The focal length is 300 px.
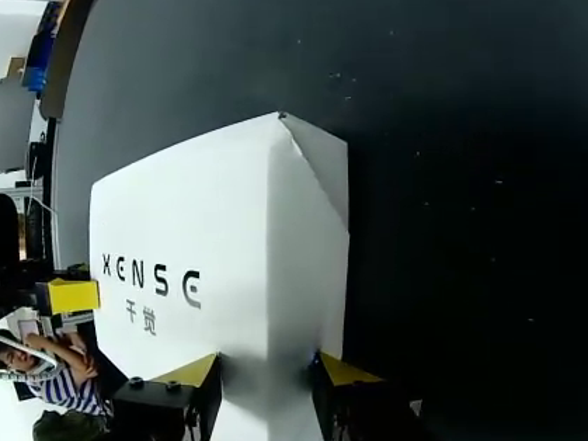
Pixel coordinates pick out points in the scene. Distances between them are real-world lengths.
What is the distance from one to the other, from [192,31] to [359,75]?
0.150 metres

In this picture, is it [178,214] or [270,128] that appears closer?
[270,128]

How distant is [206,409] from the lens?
0.258 ft

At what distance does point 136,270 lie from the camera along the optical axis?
143mm

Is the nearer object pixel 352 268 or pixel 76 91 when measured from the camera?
pixel 352 268

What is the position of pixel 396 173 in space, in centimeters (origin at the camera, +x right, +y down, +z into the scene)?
(3.7, -1.8, 10.2)

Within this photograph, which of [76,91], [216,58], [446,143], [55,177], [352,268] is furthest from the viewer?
[55,177]

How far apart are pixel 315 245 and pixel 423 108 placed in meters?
0.064

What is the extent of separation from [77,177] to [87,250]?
0.136 metres

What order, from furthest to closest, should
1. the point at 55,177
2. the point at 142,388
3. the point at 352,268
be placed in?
the point at 55,177
the point at 352,268
the point at 142,388

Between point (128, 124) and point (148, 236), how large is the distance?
6.84 inches

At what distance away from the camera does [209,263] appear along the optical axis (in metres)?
0.105

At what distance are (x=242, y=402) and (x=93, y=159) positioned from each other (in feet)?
1.196

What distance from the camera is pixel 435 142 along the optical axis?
9.3 centimetres

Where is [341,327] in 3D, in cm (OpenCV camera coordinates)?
(2.0, 4.3, 11.2)

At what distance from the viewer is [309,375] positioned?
0.102m

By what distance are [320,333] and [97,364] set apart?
4.882ft

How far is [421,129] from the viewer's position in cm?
9.6

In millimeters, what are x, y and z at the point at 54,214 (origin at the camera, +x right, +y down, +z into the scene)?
(-1029, -61, 970)

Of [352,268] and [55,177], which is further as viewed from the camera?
[55,177]

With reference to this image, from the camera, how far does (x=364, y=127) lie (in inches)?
4.30

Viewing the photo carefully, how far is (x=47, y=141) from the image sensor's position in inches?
36.56

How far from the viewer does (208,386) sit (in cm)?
8.3
